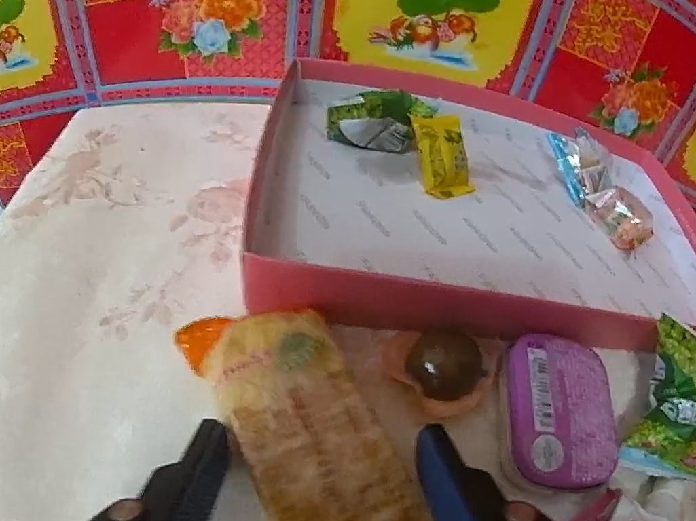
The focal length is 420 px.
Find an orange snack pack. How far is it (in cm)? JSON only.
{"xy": [349, 516], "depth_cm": 9.7}
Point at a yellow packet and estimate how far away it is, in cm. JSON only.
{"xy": [443, 161], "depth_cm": 18.6}
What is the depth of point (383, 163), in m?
0.21
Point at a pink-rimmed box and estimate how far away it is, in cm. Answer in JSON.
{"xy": [345, 237], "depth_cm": 17.4}
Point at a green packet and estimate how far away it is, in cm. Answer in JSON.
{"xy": [375, 118], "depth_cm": 18.7}
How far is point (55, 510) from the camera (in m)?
0.10
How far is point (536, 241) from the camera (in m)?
0.19
